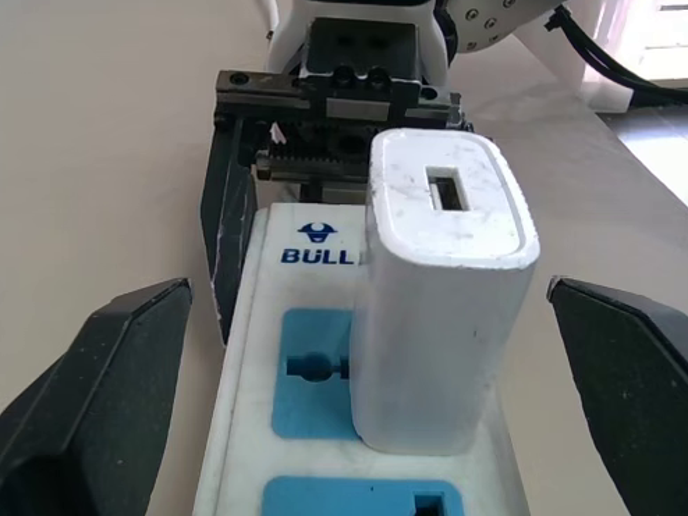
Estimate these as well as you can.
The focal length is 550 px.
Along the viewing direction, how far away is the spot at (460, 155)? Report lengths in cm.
about 10 cm

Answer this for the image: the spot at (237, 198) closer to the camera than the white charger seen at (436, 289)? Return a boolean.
false

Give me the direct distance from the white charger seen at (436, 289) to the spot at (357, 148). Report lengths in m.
about 0.11 m

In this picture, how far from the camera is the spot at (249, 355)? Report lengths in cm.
about 12 cm

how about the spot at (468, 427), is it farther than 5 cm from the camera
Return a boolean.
true

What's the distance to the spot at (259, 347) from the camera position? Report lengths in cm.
about 12 cm

